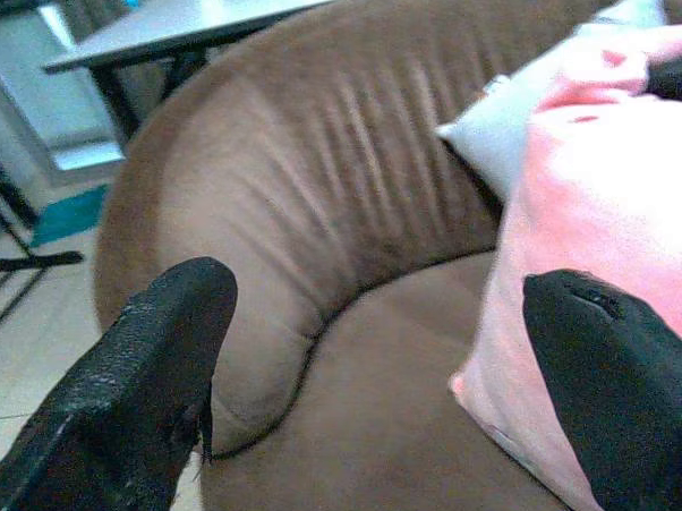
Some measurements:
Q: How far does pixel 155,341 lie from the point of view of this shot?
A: 0.067 meters
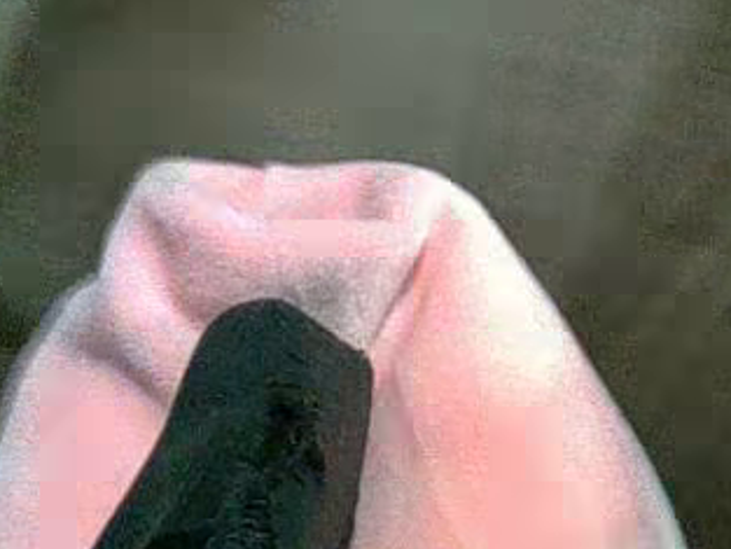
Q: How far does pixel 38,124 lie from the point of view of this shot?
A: 0.433 meters
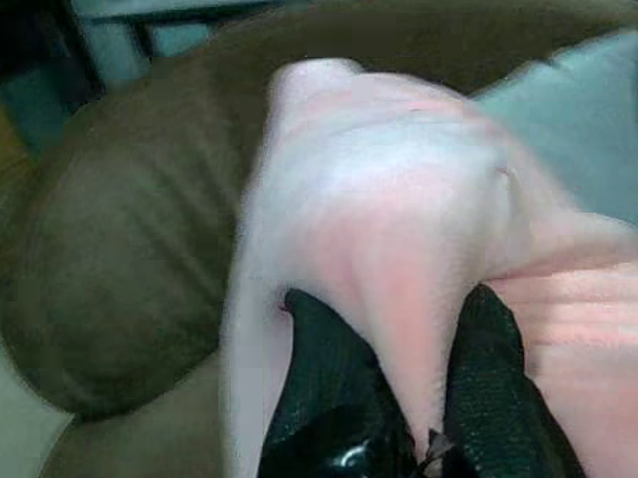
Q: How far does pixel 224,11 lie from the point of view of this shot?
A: 0.896 meters
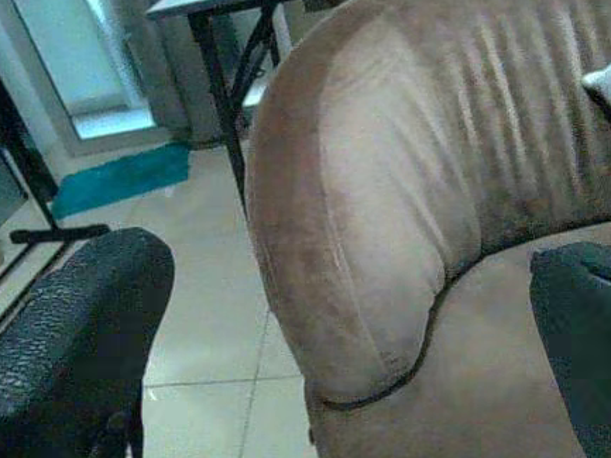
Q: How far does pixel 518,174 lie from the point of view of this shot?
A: 0.728 meters
